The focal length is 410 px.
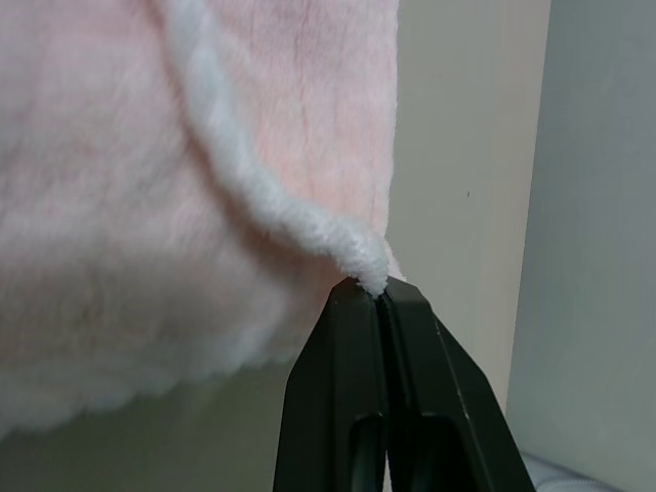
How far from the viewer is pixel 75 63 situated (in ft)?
0.206

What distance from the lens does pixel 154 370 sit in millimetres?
82

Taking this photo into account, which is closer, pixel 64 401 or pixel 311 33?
pixel 64 401

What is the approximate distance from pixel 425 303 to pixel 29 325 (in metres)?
0.068

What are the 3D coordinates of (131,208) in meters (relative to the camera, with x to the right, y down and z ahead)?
(-0.033, -0.006, 0.070)

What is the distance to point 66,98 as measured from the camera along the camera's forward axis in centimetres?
6.2

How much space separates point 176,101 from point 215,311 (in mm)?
42

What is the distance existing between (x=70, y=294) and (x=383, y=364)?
0.053 meters

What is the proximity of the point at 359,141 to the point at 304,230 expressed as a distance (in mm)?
54

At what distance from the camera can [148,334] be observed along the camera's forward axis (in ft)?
0.257

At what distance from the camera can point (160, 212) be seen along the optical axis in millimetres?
74

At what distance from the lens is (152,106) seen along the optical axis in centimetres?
7.0

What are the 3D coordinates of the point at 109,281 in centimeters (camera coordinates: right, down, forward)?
(-3.7, 0.6, 7.0)

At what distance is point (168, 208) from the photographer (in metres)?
0.075

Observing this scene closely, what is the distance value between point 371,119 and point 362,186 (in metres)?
0.023

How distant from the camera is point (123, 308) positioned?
0.241ft

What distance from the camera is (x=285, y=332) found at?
0.098 metres

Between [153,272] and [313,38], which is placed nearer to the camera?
[153,272]

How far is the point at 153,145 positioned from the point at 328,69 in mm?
63

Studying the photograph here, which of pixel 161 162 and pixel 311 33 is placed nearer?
pixel 161 162

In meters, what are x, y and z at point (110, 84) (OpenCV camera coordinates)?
(-0.035, -0.026, 0.066)
